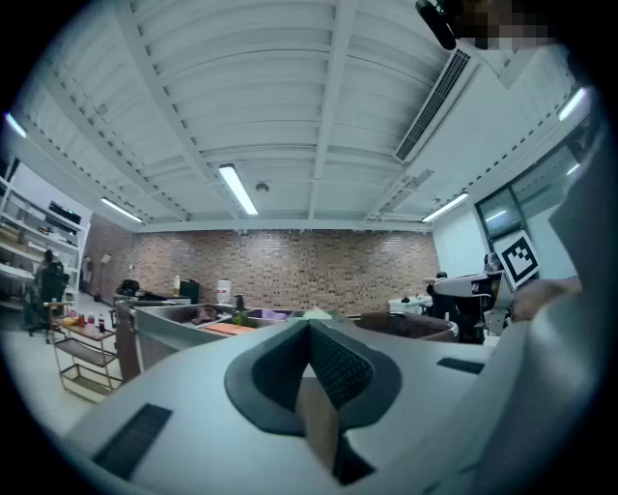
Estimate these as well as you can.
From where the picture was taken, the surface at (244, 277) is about 4.29 meters away.
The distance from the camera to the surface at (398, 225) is 4.52 meters.
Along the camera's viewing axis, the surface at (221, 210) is 4.61 meters out.
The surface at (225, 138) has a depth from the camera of 2.08 meters.
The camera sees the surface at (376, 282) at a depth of 4.22 meters.
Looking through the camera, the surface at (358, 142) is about 2.28 meters away.
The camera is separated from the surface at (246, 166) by 2.82 meters.
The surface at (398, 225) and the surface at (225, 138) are 5.26 meters apart.
